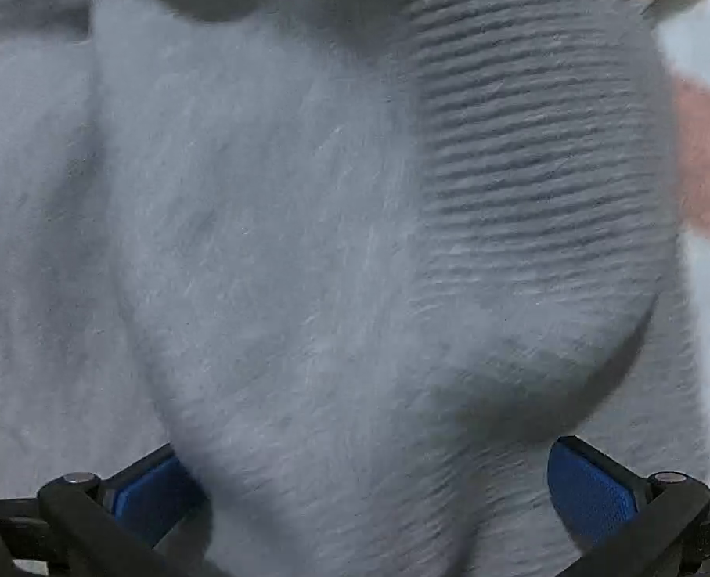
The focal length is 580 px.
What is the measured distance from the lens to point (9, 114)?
18.6cm

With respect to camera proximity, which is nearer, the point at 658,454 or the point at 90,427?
the point at 658,454

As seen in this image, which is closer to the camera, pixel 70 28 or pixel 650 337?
pixel 650 337

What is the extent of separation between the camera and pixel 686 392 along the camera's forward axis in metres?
0.141

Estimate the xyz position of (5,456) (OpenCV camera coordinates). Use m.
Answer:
(-0.132, 0.062, 0.182)

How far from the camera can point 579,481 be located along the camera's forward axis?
0.108m

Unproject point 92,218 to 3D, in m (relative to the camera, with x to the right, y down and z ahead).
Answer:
(-0.089, -0.024, 0.181)

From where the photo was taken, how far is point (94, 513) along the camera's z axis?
0.254ft

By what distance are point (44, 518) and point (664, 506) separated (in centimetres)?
10.0

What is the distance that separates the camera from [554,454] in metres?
0.120

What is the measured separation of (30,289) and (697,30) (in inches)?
11.48

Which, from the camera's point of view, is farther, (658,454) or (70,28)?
(70,28)

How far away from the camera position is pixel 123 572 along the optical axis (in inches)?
2.47

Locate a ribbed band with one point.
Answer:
(536, 83)

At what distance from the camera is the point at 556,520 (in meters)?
0.115

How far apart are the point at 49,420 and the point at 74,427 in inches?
0.50

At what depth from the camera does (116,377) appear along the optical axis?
7.01 inches

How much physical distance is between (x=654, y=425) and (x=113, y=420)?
165mm
